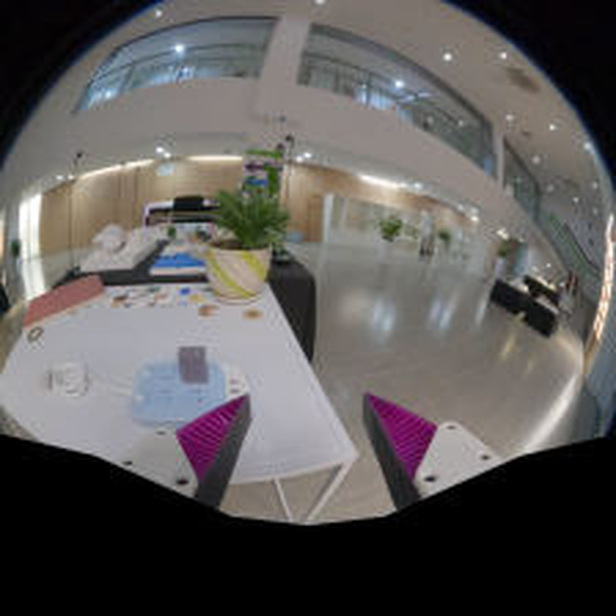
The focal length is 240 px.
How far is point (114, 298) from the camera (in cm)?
53.1
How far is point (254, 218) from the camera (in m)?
0.52
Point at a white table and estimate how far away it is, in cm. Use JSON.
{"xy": [111, 372], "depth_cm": 29.5}
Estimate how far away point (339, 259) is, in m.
4.76
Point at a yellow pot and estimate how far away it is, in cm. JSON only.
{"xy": [243, 254], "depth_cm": 52.9}
